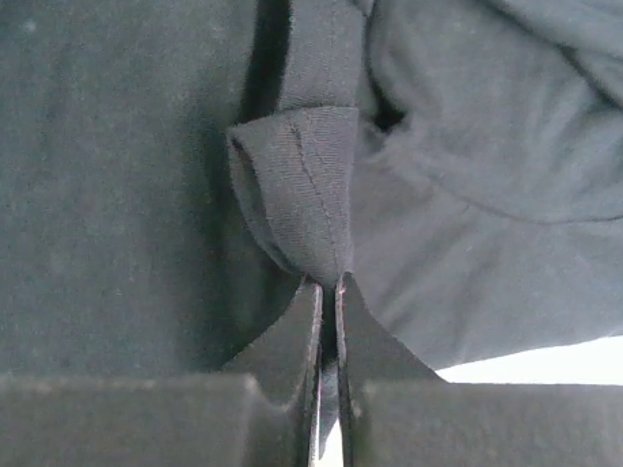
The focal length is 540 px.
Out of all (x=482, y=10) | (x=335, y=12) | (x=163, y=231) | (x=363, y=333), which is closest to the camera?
(x=363, y=333)

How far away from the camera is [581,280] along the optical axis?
10.28 inches

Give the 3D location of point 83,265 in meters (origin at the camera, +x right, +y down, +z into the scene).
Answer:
(-0.067, 0.009, 0.160)

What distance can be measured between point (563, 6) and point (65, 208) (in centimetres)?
19.9

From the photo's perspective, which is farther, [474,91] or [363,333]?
[474,91]

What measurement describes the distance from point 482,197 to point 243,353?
0.164 meters

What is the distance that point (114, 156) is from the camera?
0.511 ft

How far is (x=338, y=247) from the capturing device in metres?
0.134

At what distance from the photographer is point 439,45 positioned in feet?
0.656

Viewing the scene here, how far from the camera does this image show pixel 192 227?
16.7 centimetres

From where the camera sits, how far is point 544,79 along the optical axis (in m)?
0.223

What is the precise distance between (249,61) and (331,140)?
4.0cm

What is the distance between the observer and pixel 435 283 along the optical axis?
0.227m

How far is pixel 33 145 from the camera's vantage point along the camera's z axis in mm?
150

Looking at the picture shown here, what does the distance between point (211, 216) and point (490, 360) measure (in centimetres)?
15.8

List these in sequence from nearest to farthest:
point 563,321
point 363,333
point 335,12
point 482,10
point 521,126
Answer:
1. point 363,333
2. point 335,12
3. point 482,10
4. point 521,126
5. point 563,321

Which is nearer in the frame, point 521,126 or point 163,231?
point 163,231

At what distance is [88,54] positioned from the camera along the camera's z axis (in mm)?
148

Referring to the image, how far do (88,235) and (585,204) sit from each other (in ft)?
0.716

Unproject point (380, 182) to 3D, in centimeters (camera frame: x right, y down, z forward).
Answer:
(2.7, -2.0, 20.5)

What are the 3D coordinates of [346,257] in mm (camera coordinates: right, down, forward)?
(9, 6, 138)

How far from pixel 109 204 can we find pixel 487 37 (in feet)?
0.510

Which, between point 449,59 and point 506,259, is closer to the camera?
point 449,59
